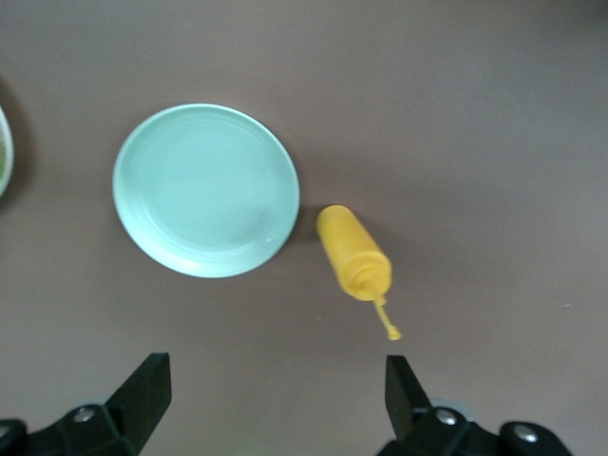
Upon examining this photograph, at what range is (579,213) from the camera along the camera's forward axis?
49.4 centimetres

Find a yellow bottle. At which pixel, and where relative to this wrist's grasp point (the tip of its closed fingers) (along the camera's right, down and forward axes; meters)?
[353, 253], offset (0.053, -0.039, 0.167)

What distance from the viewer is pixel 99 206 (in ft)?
1.382

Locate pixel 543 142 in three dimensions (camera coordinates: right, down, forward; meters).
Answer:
(0.292, -0.108, 0.448)

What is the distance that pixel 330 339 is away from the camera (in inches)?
20.85

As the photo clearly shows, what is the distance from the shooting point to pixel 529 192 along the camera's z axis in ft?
1.550

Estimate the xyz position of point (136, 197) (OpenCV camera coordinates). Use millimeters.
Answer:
(-189, -36, 407)

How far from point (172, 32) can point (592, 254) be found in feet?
2.006

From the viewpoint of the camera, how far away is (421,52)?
395 millimetres

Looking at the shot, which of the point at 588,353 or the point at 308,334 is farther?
the point at 588,353

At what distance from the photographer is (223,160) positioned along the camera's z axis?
411 millimetres

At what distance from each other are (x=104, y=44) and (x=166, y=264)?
237 millimetres

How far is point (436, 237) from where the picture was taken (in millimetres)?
483

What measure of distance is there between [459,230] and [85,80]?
1.531ft

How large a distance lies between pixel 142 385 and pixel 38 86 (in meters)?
0.381

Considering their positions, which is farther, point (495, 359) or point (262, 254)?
point (495, 359)

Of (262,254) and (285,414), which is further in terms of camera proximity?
(285,414)

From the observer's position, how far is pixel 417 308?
0.525m
